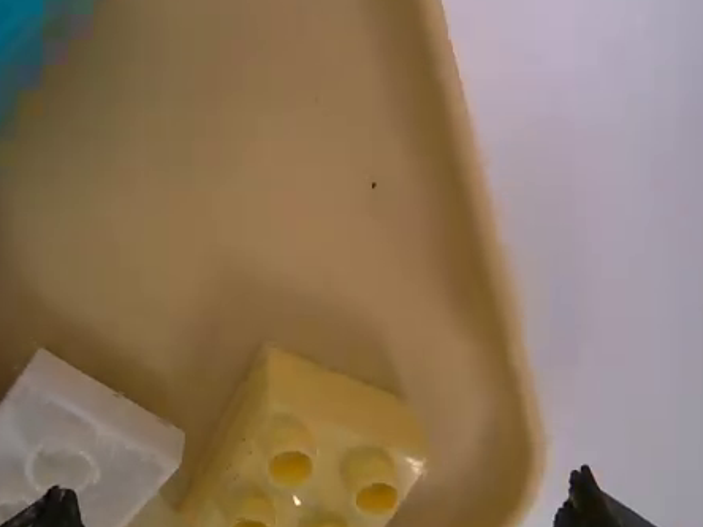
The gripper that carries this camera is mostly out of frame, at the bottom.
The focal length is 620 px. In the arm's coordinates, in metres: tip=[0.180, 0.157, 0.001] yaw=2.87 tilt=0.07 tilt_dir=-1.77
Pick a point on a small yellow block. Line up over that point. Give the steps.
Small yellow block: pixel (315, 459)
Going straight down, the gripper lands at: (313, 459)
Gap right in the image ~ 0.001 m
Gap up in the image ~ 0.000 m
Image right, in the arm's axes = (cos(yaw), sin(yaw)) = (cos(2.87), sin(2.87)) = (-0.963, 0.268)
Image up, in the arm's axes = (-sin(yaw), cos(yaw)) = (-0.268, -0.963)
Move = gap right * image right + gap up * image up = 0.001 * (-0.963, 0.268) + 0.000 * (-0.268, -0.963) = (-0.001, 0.000) m
Goal = tip + move = (0.180, 0.157) + (-0.001, 0.000) = (0.179, 0.157) m
Distance to move = sqrt((-0.001)**2 + 0.000**2) = 0.001 m
Lined up before moving (within 0.02 m)? 0.001 < 0.02, so yes
